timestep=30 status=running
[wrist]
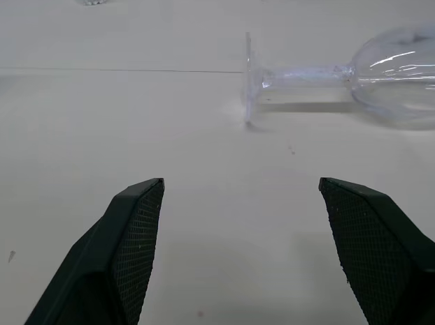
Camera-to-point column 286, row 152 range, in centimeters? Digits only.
19.6

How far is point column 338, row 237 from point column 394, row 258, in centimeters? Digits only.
2.7

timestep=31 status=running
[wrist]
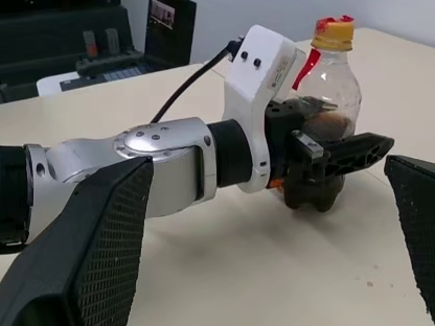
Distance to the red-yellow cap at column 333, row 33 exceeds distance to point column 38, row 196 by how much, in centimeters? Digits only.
7.3

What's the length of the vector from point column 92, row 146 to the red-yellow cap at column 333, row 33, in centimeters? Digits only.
18.9

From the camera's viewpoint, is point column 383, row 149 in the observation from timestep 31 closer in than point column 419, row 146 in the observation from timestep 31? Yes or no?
Yes.

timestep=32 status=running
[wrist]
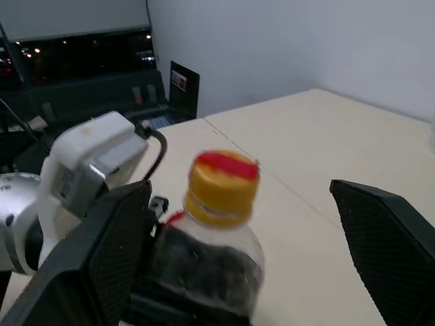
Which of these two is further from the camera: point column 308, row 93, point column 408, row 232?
point column 308, row 93

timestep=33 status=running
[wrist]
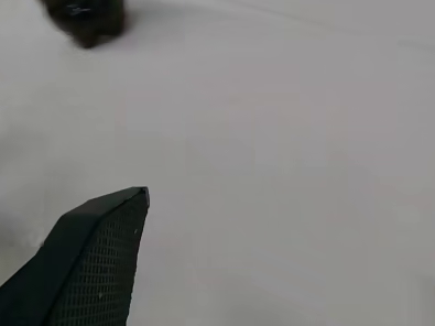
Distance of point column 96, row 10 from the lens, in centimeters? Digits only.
34.8

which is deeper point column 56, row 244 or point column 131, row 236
point column 131, row 236

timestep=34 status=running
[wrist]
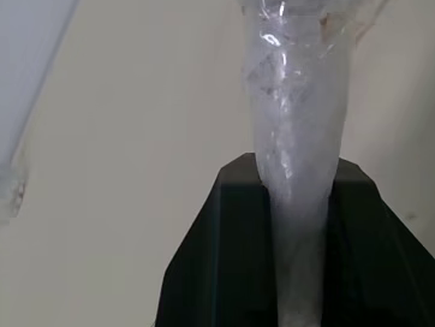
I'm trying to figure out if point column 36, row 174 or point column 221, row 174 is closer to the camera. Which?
point column 221, row 174

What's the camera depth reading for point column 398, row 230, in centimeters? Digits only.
6.8

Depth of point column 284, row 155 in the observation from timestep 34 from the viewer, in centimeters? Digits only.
7.1

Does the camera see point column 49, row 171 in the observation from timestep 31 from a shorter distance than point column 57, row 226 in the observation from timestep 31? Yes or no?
No.

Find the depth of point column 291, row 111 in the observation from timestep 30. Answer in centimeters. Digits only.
22.0

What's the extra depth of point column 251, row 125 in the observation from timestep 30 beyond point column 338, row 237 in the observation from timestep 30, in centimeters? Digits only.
12.8

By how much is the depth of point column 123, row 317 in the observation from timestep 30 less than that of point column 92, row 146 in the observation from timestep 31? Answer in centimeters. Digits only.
18.4

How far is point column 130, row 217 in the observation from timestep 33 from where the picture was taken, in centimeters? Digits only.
9.3

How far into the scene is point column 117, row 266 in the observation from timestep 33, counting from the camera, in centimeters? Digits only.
8.3

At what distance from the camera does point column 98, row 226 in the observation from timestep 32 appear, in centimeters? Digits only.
6.5

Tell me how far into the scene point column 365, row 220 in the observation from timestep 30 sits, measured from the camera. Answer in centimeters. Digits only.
7.4

